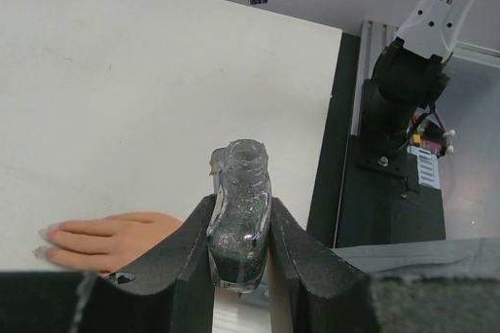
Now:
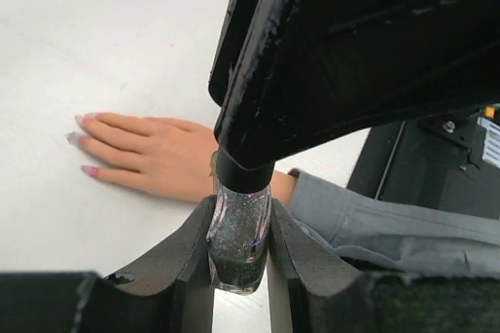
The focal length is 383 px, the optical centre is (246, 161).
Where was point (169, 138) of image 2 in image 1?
[132, 234]
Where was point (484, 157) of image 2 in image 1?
[420, 181]
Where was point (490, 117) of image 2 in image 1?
[418, 143]
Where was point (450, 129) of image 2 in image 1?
[385, 164]
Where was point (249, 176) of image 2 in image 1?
moved
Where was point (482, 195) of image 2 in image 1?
[426, 216]
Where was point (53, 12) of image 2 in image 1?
[1, 134]
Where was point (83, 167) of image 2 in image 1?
hidden
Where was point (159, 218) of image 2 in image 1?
hidden
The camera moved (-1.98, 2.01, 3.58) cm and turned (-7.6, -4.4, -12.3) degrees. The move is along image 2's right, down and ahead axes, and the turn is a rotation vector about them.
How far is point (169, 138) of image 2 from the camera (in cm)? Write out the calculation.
In image 1: (132, 234)
Lens distortion: small
With the camera's turn undone = (132, 234) rotated by (7.6, 4.4, 12.3) degrees = (157, 160)
Parallax in y = 160 - 138 = 22 px
Pixels from centre = 160 - 161 = -1 px
Depth = (focal length × move down - pixels from centre × move ahead) / parallax = (383 × 2.01 - (-1) × 3.58) / 22 = (769.83 - (-3.58)) / 22 = 773.41 / 22 = 35.2 cm
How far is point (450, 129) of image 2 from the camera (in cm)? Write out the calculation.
In image 1: (385, 164)
Lens distortion: small
With the camera's turn undone = (385, 164) rotated by (7.6, 4.4, 12.3) degrees = (421, 147)
Parallax in x = 421 - 450 = -29 px
Pixels from centre = 421 - 246 = 175 px
Depth = (focal length × move right - pixels from centre × move ahead) / parallax = (383 × (-1.98) - 175 × 3.58) / (-29) = (-758.34 - 626.5) / (-29) = -1384.84 / (-29) = 47.8 cm
